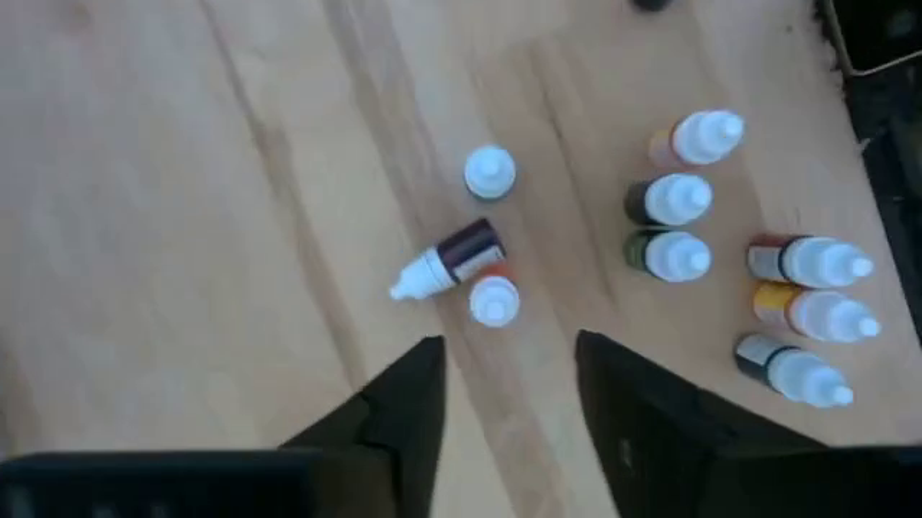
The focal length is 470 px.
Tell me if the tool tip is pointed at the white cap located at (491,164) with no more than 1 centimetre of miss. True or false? false
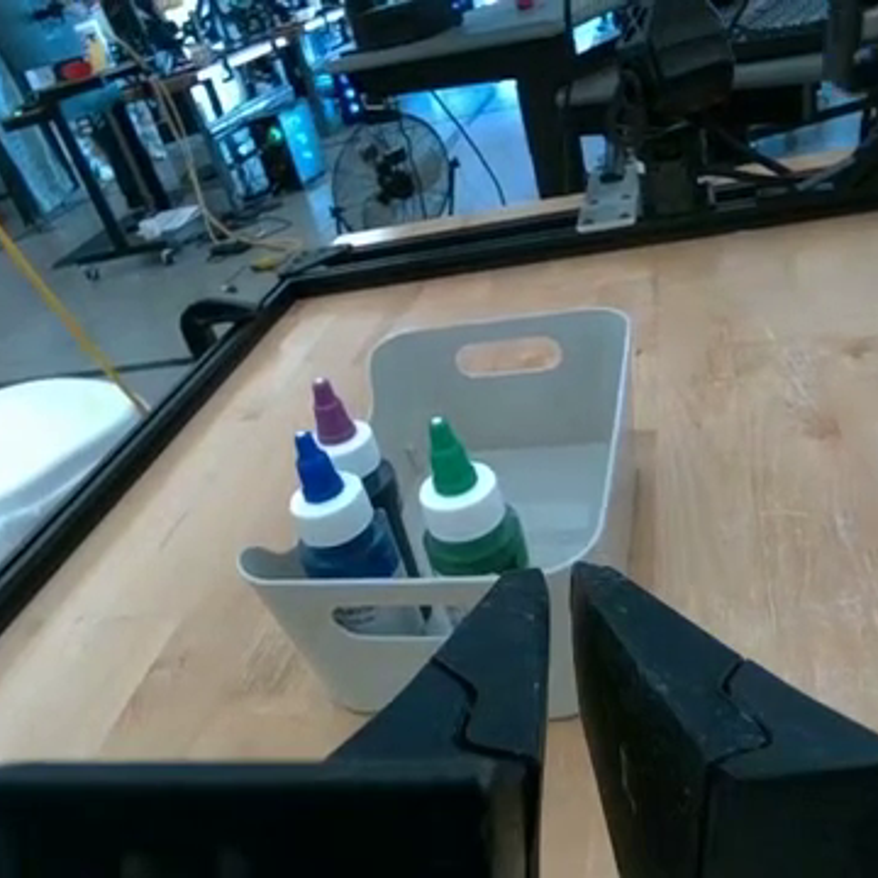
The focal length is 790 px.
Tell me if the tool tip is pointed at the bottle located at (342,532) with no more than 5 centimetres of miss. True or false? false
